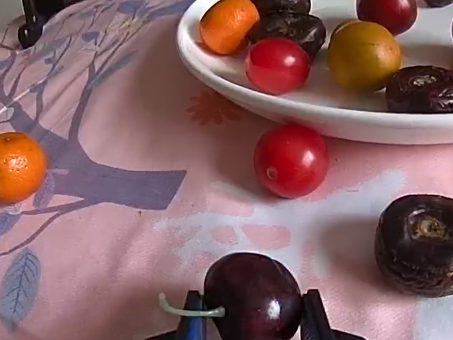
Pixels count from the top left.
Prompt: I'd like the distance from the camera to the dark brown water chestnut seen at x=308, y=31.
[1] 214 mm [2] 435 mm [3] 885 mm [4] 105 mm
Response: 1

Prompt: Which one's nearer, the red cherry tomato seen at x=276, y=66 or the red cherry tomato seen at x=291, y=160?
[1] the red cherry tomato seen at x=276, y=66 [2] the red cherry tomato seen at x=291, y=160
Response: 2

